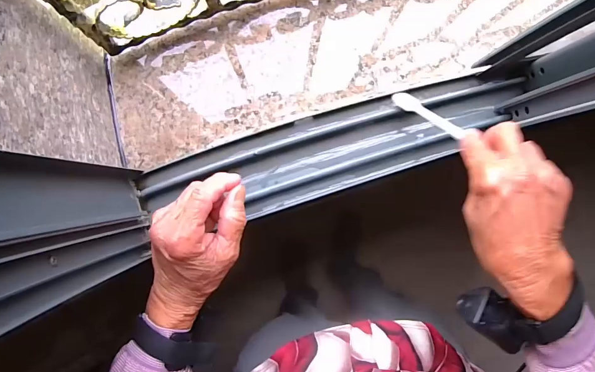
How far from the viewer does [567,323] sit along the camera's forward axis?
0.688 feet

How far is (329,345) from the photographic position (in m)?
0.36

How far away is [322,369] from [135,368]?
0.17m

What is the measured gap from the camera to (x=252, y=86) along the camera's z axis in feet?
1.26

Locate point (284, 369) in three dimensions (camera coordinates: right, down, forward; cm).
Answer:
(-2.1, 18.9, 36.8)

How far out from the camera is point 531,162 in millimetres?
220

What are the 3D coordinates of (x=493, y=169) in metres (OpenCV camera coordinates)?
(0.124, -0.011, 0.222)

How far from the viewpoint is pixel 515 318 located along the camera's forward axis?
0.780 feet

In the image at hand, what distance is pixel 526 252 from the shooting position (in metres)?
0.21

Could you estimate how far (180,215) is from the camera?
0.27m

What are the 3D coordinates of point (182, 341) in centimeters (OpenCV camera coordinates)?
(-10.4, 12.9, 29.8)

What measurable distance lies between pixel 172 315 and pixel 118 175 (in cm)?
14.1

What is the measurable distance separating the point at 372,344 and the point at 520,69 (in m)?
0.34

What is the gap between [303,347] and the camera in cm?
38.6

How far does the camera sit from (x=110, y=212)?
1.024 feet
